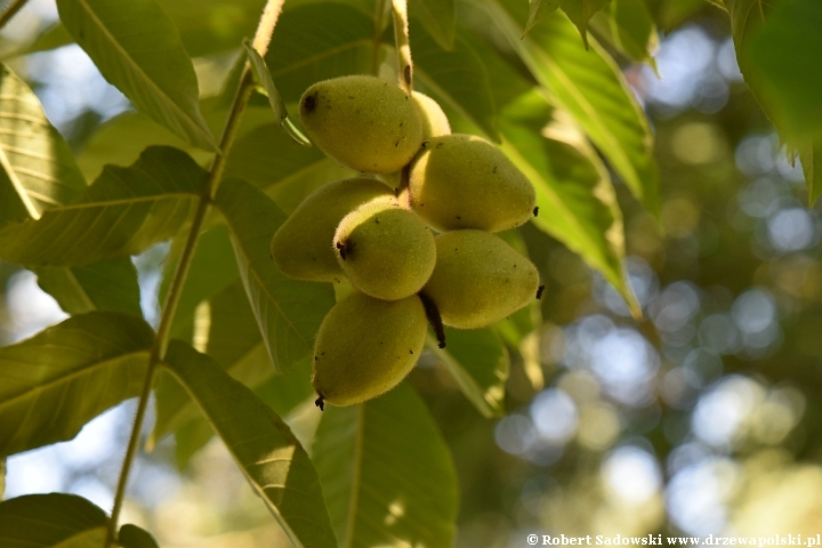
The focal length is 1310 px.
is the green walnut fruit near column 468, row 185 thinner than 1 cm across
no
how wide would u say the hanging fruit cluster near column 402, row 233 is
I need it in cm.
approximately 10.8 cm
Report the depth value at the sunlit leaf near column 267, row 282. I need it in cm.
approximately 53.1 cm
